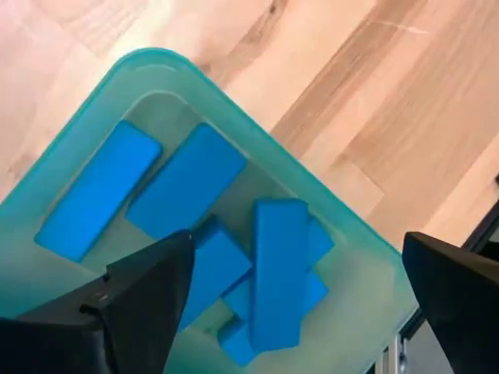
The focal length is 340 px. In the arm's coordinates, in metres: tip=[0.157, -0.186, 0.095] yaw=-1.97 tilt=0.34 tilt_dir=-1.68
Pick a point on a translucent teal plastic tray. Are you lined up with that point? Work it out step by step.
Translucent teal plastic tray: at (6, 275)
Going straight down, the gripper lands at: (229, 181)
Offset right in the image ≈ -0.109 m
Offset up in the image ≈ -0.027 m
Image right, in the arm's axes = (cos(yaw), sin(yaw)) = (cos(-1.97), sin(-1.97)) = (-0.389, -0.921)
Image up, in the arm's axes = (-sin(yaw), cos(yaw)) = (0.921, -0.389)
Move = offset right * image right + offset up * image up = -0.109 * (-0.389, -0.921) + (-0.027) * (0.921, -0.389) = (0.018, 0.111) m
Goal = tip + move = (0.157, -0.186) + (0.018, 0.111) = (0.175, -0.075) m
Distance to move = sqrt(0.018^2 + 0.111^2) = 0.112 m
Lined up (within 0.02 m)? 0.112 >= 0.02, so no
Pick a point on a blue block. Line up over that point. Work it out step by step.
Blue block: at (82, 213)
Going straight down, the gripper lands at: (229, 181)
Offset right in the image ≈ -0.079 m
Offset up in the image ≈ -0.006 m
Image right, in the arm's axes = (cos(yaw), sin(yaw)) = (cos(-1.97), sin(-1.97)) = (-0.389, -0.921)
Image up, in the arm's axes = (-sin(yaw), cos(yaw)) = (0.921, -0.389)
Move = offset right * image right + offset up * image up = -0.079 * (-0.389, -0.921) + (-0.006) * (0.921, -0.389) = (0.025, 0.075) m
Goal = tip + move = (0.157, -0.186) + (0.025, 0.075) = (0.182, -0.111) m
Distance to move = sqrt(0.025^2 + 0.075^2) = 0.079 m
Already lined up (within 0.02 m)? 0.079 >= 0.02, so no
